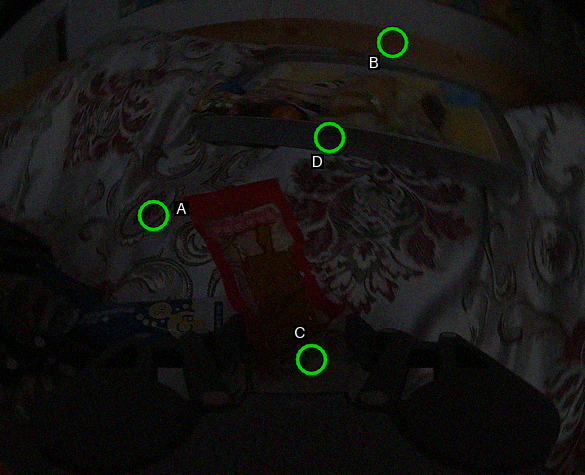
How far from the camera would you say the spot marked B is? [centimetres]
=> 31 centimeters.
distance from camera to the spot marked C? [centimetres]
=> 16 centimeters.
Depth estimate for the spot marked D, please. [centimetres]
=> 23 centimeters.
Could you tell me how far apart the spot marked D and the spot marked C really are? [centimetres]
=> 18 centimeters.
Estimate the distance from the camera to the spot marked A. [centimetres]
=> 21 centimeters.
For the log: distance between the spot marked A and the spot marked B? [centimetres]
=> 42 centimeters.
